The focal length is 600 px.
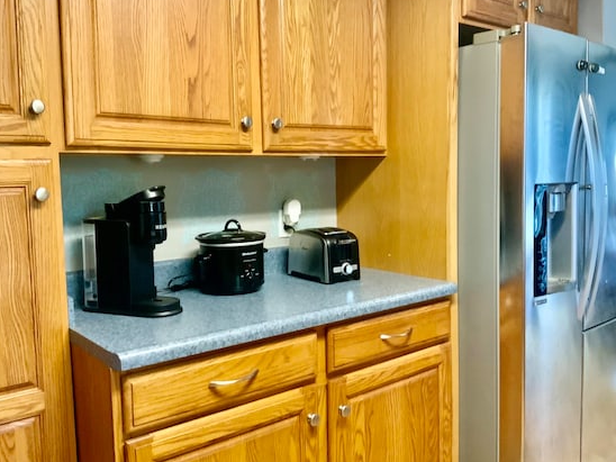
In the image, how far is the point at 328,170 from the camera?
2.38 meters

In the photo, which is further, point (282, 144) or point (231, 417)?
point (282, 144)

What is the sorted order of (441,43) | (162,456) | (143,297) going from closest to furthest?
(162,456), (143,297), (441,43)

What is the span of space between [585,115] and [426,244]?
2.27ft

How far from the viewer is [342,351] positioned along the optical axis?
5.54 feet

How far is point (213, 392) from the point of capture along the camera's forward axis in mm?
1420

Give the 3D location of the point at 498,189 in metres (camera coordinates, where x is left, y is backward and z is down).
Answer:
(-0.61, -1.90, -0.13)

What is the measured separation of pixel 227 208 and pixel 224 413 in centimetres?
83

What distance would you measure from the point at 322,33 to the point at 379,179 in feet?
1.89

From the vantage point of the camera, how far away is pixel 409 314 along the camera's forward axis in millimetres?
1854

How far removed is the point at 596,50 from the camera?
2.04 meters

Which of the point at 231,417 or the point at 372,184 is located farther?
the point at 372,184

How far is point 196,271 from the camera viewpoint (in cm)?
196

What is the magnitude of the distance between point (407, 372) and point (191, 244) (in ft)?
2.70

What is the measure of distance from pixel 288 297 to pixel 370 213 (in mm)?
597

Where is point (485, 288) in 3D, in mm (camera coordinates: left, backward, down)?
(-588, -1968, 190)

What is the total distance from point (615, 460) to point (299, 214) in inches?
63.7

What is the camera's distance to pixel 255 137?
179cm

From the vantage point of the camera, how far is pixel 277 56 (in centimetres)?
179

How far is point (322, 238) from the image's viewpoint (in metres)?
1.99

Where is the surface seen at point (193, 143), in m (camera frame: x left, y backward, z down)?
(0.31, -1.66, -0.24)

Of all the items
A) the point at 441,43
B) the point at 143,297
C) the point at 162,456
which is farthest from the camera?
the point at 441,43

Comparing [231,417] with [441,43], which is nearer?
[231,417]
